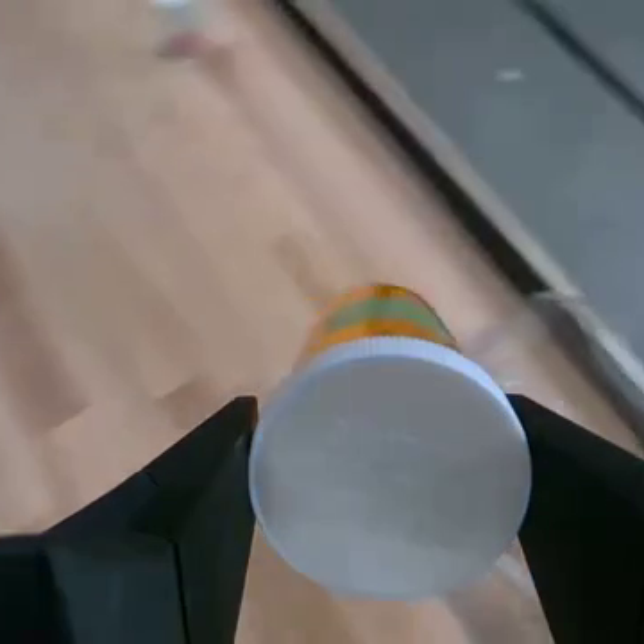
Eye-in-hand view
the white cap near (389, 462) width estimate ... 4 cm
